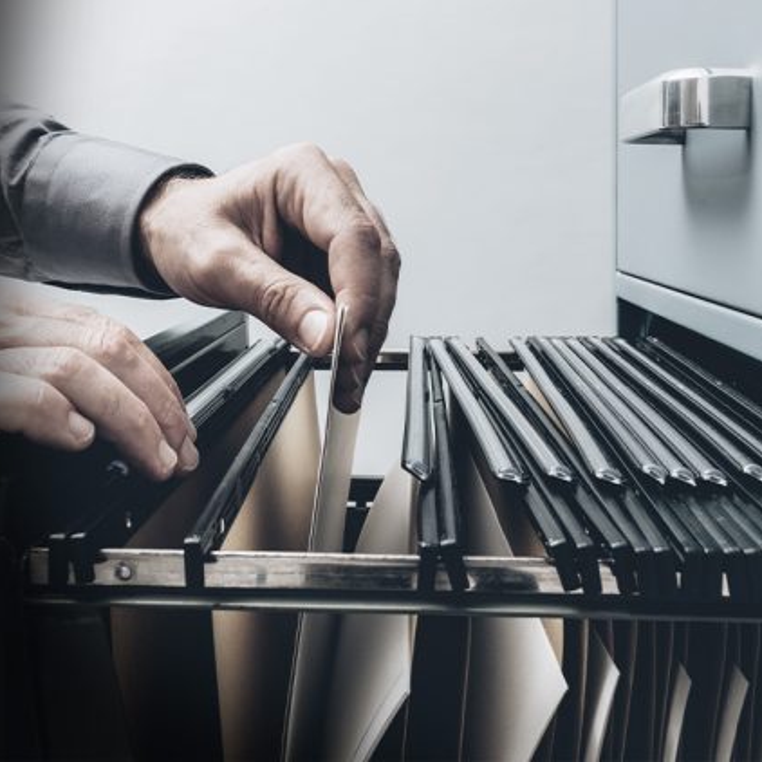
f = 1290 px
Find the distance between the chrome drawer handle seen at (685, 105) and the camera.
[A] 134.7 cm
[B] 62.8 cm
[B]
